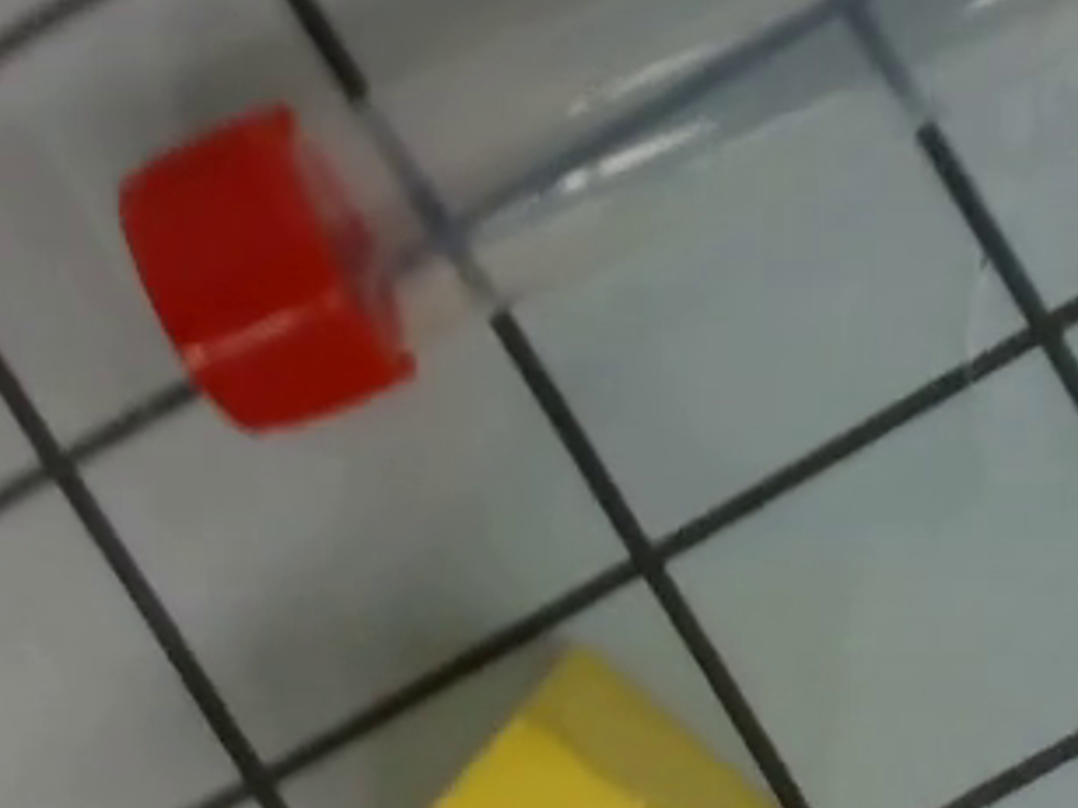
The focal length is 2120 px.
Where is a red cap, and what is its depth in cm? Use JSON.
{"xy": [253, 257], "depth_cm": 20.0}
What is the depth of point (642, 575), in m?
0.23
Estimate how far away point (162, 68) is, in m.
0.23
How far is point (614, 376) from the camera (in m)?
0.23
